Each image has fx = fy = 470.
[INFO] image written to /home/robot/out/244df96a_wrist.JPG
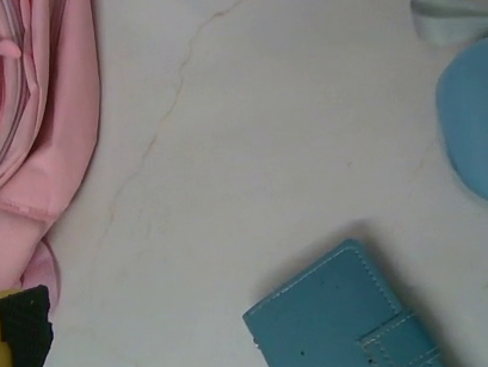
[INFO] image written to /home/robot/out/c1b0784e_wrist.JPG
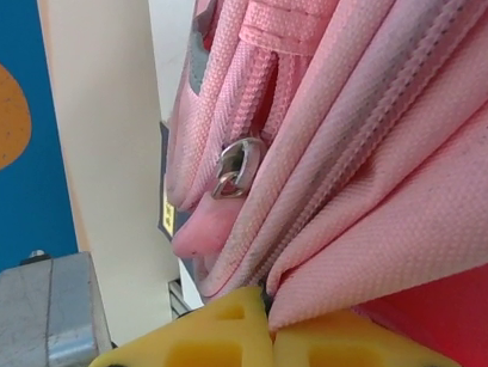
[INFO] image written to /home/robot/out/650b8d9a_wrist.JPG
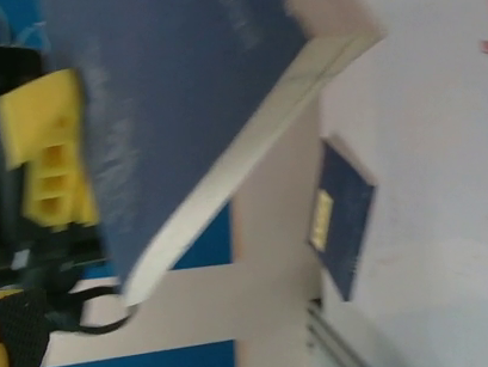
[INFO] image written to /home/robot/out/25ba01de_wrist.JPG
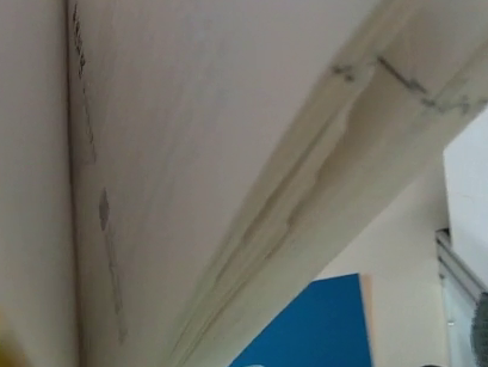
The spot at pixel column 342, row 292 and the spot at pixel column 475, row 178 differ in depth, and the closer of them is the spot at pixel column 475, row 178.
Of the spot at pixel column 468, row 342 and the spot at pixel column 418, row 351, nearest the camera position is the spot at pixel column 468, row 342.
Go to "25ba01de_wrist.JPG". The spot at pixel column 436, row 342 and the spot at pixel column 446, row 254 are eighteen centimetres apart.
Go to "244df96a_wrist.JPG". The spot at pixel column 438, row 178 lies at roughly twenty-two centimetres from the camera.
